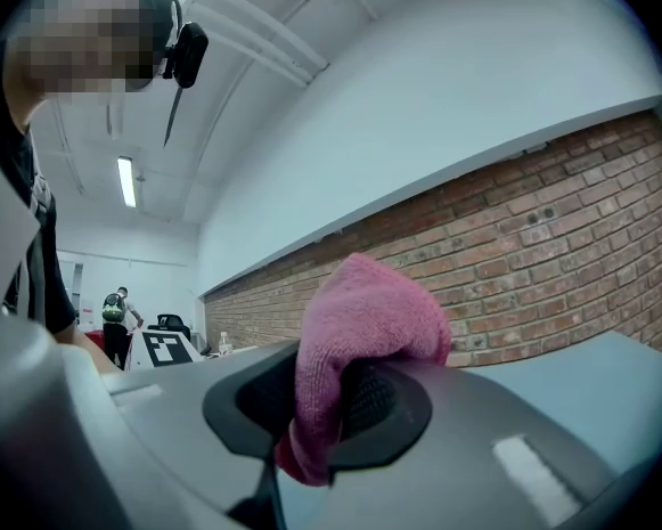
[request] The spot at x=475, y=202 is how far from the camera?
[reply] Around 49.6 centimeters.
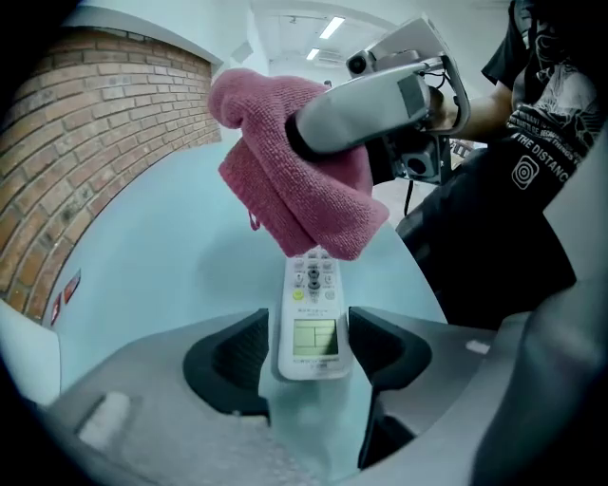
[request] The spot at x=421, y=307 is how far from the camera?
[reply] Around 11.4 centimeters.
